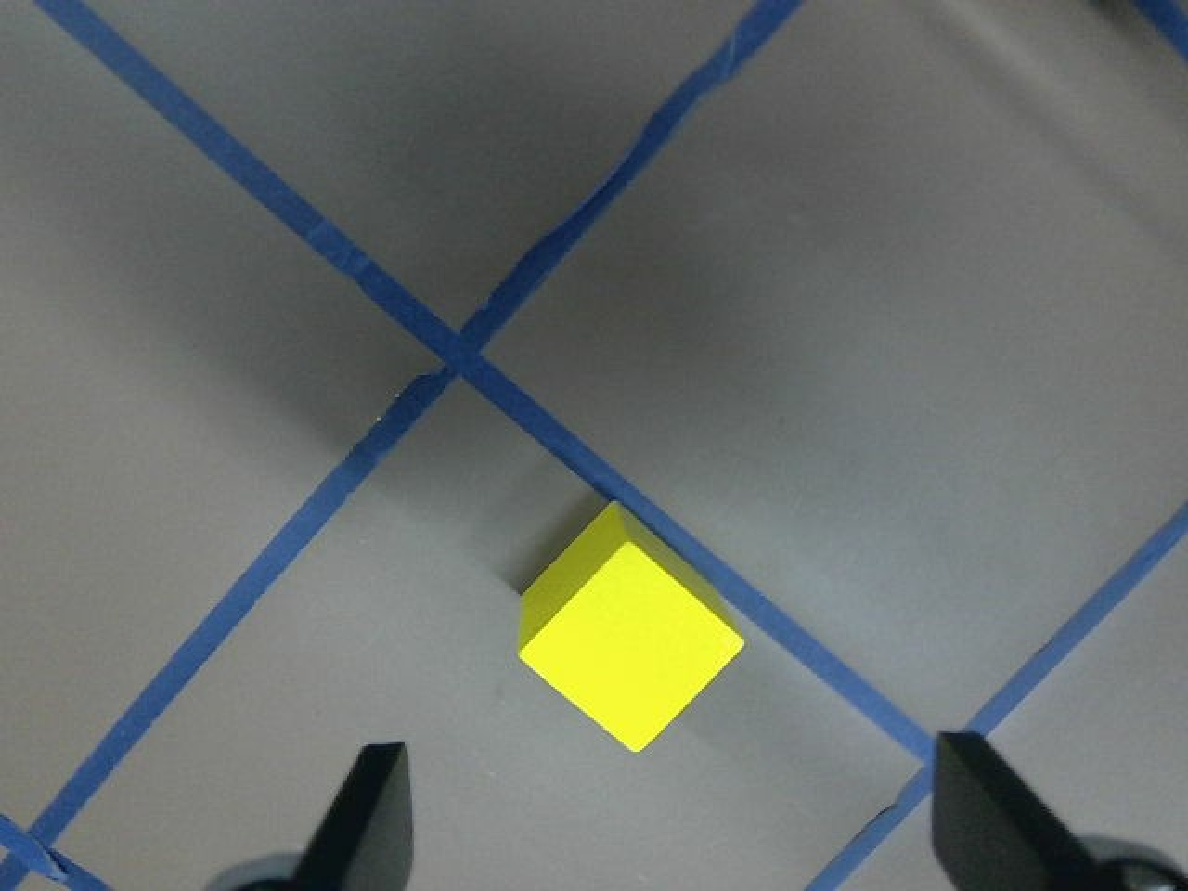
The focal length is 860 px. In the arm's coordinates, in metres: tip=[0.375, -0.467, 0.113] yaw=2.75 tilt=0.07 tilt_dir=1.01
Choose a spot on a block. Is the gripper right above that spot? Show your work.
Block: pixel (632, 628)
Spot straight below the gripper: (647, 590)
Offset right in the image ≈ -0.004 m
Offset up in the image ≈ -0.010 m
Image right, in the arm's axes = (cos(yaw), sin(yaw)) = (cos(2.75), sin(2.75)) = (-0.924, 0.382)
Image up, in the arm's axes = (-sin(yaw), cos(yaw)) = (-0.382, -0.924)
Move = offset right × image right + offset up × image up = -0.004 × (-0.924, 0.382) + (-0.010) × (-0.382, -0.924) = (0.008, 0.008) m
Target = tip + move = (0.375, -0.467) + (0.008, 0.008) = (0.383, -0.459) m
Distance to move = √(0.008² + 0.008²) = 0.011 m
Lined up (within 0.02 m)? 0.011 < 0.02, so yes
